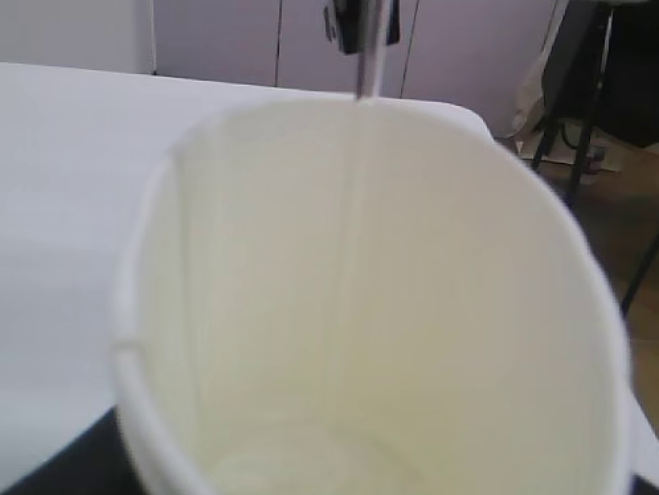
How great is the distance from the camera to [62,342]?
0.778 ft

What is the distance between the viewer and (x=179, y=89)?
0.432m

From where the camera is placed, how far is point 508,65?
5.973 feet

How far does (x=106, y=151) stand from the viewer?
0.353 metres

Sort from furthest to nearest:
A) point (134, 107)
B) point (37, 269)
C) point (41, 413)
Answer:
point (134, 107) > point (37, 269) > point (41, 413)

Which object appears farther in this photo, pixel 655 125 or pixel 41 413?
pixel 655 125

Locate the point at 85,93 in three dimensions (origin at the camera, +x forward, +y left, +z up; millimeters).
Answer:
(410, 155, 98)

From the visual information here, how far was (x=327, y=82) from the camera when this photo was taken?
181.8cm

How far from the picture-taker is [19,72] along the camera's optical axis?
42.6 cm

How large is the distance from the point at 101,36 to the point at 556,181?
1280mm

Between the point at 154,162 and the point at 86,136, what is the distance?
1.87 inches

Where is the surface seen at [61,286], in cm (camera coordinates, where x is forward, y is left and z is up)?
(26.1, 10.8, -1.6)

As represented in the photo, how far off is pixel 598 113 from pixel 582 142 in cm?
7.1

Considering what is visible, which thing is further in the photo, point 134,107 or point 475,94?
point 475,94

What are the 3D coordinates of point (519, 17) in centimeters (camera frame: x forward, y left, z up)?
(174.7, -50.6, 61.3)

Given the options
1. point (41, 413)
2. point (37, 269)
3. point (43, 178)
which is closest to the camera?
point (41, 413)

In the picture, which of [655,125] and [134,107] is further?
[655,125]

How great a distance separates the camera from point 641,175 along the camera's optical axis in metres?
2.012

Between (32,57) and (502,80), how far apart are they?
1278mm

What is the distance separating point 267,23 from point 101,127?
56.75 inches

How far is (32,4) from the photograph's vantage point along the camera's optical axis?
97.6cm

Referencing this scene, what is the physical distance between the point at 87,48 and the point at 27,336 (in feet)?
3.765

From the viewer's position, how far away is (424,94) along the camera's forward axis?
73.28 inches
